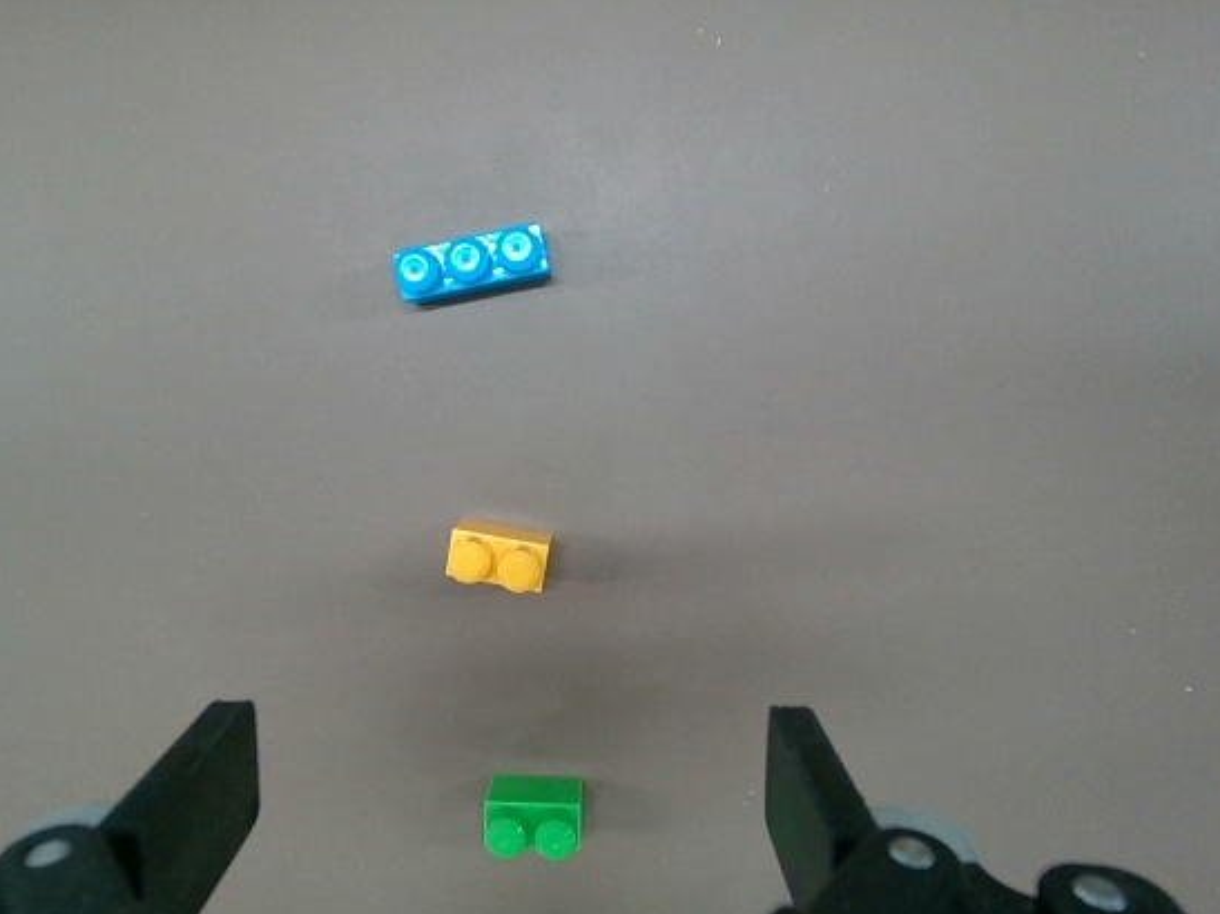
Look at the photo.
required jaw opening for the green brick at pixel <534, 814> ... 2.5 in
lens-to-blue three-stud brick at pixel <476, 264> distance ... 21.0 in
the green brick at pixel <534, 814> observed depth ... 21.8 in
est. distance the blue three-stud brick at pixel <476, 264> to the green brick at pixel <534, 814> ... 13.9 in
